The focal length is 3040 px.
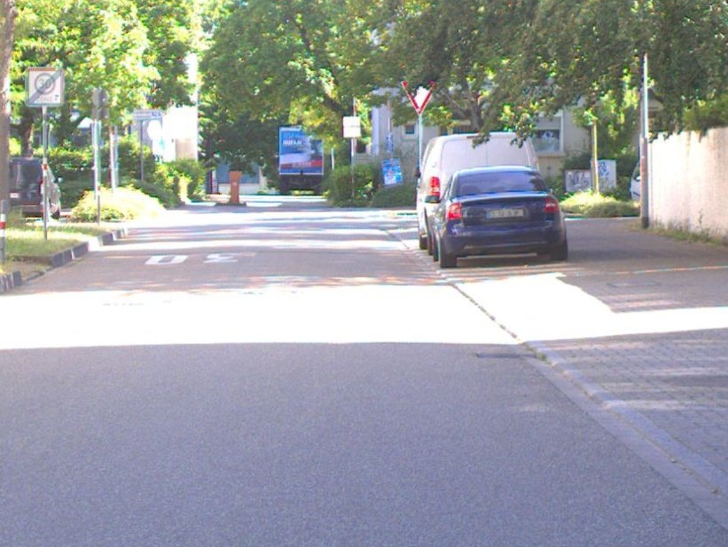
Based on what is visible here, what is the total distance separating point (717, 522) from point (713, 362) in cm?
998

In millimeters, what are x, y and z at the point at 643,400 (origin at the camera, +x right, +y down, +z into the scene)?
(1810, 814, 19700)

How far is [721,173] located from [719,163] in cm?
21

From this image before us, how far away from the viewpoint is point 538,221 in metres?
42.4

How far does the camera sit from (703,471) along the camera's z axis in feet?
50.2

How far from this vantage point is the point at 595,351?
24.4 meters

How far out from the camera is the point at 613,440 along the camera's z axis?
55.3 ft

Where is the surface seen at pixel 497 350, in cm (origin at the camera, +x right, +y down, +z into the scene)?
(110, 62, 2500)

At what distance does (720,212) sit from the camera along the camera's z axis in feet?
162

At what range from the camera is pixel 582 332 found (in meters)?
26.9

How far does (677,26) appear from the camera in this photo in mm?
38557

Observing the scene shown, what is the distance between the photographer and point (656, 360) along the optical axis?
900 inches

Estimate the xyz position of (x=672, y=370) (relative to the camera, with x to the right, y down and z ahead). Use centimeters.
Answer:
(224, 70, 2207)

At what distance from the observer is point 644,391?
66.1 ft
